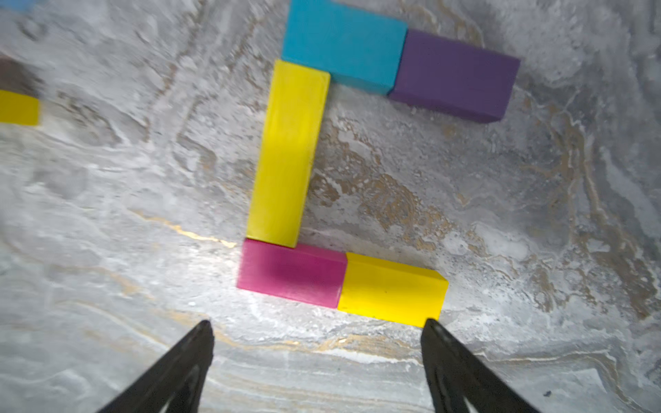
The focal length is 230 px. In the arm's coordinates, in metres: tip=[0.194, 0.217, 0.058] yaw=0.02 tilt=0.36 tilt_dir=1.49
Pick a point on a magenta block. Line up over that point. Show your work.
Magenta block: pixel (289, 274)
Spot straight below the gripper: (320, 289)
Error right in the image ≈ -0.018 m
Error up in the image ≈ 0.009 m
Image right, in the arm's axes = (cos(yaw), sin(yaw)) = (cos(0.02), sin(0.02)) = (1.000, 0.020)
Image up, in the arm's axes = (-sin(yaw), cos(yaw)) = (-0.020, 1.000)
Move = error right × image right + error up × image up = -0.018 × (1.000, 0.020) + 0.009 × (-0.020, 1.000) = (-0.018, 0.009) m
Goal = tip + move = (0.194, 0.217) + (-0.018, 0.009) = (0.176, 0.226) m
Distance to move = √((-0.018)² + 0.009²) = 0.02012 m
Lined up before the move (within 0.02 m)? 0.02012 ≥ 0.02, so no
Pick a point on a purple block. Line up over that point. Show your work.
Purple block: pixel (454, 75)
Spot straight below the gripper: (320, 289)
Error right in the image ≈ 0.070 m
Error up in the image ≈ 0.111 m
Image right, in the arm's axes = (cos(yaw), sin(yaw)) = (cos(0.02), sin(0.02)) = (1.000, 0.020)
Image up, in the arm's axes = (-sin(yaw), cos(yaw)) = (-0.020, 1.000)
Move = error right × image right + error up × image up = 0.070 × (1.000, 0.020) + 0.111 × (-0.020, 1.000) = (0.068, 0.112) m
Goal = tip + move = (0.194, 0.217) + (0.068, 0.112) = (0.262, 0.329) m
Distance to move = √(0.068² + 0.112²) = 0.131 m
Lined up before the move (within 0.02 m)? 0.131 ≥ 0.02, so no
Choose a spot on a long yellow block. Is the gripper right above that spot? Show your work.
Long yellow block: pixel (289, 153)
Spot straight below the gripper: (320, 289)
Error right in the image ≈ -0.017 m
Error up in the image ≈ 0.072 m
Image right, in the arm's axes = (cos(yaw), sin(yaw)) = (cos(0.02), sin(0.02)) = (1.000, 0.020)
Image up, in the arm's axes = (-sin(yaw), cos(yaw)) = (-0.020, 1.000)
Move = error right × image right + error up × image up = -0.017 × (1.000, 0.020) + 0.072 × (-0.020, 1.000) = (-0.018, 0.072) m
Goal = tip + move = (0.194, 0.217) + (-0.018, 0.072) = (0.176, 0.289) m
Distance to move = √((-0.018)² + 0.072²) = 0.074 m
Lined up (within 0.02 m)? 0.074 ≥ 0.02, so no
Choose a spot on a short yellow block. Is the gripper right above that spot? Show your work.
Short yellow block: pixel (391, 289)
Spot straight below the gripper: (320, 289)
Error right in the image ≈ 0.042 m
Error up in the image ≈ -0.001 m
Image right, in the arm's axes = (cos(yaw), sin(yaw)) = (cos(0.02), sin(0.02)) = (1.000, 0.020)
Image up, in the arm's axes = (-sin(yaw), cos(yaw)) = (-0.020, 1.000)
Move = error right × image right + error up × image up = 0.042 × (1.000, 0.020) + (-0.001) × (-0.020, 1.000) = (0.042, 0.000) m
Goal = tip + move = (0.194, 0.217) + (0.042, 0.000) = (0.236, 0.217) m
Distance to move = √(0.042² + 0.000²) = 0.042 m
Lined up (within 0.02 m)? 0.042 ≥ 0.02, so no
